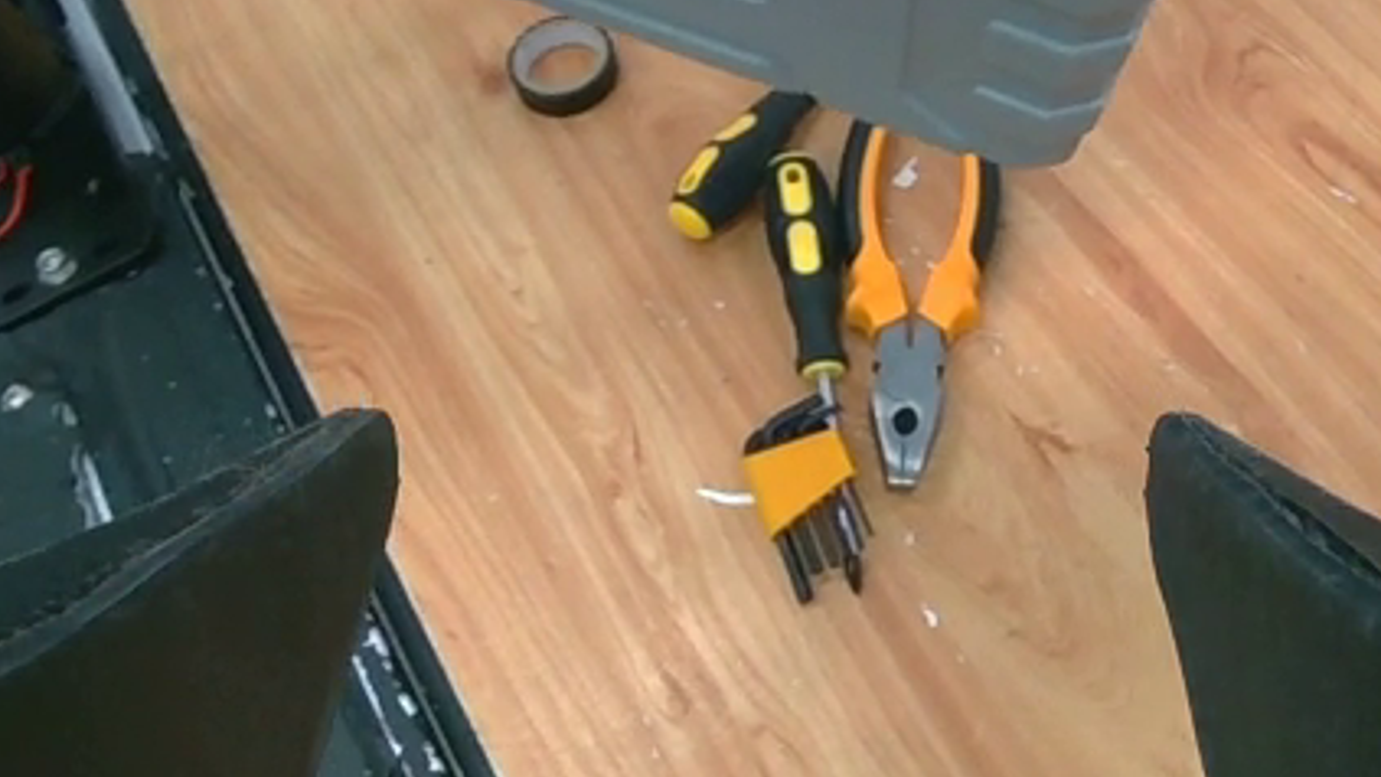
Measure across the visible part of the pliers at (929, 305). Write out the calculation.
Real size ≈ 4.4 cm
Opposite edges: (847, 305), (977, 305)
Size in pixels = 977 - 847 = 130 px
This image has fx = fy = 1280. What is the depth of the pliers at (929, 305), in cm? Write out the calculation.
Distance from the camera = focal length * real size / size in pixels = 1280 * 4.4 / 130 = 43.3 cm
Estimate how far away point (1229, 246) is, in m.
0.456
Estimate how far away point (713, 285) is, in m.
0.461
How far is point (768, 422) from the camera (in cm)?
42.4
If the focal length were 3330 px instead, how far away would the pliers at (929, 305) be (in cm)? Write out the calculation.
Distance from the camera = focal length * real size / size in pixels = 3330 * 4.4 / 130 = 112.7 cm
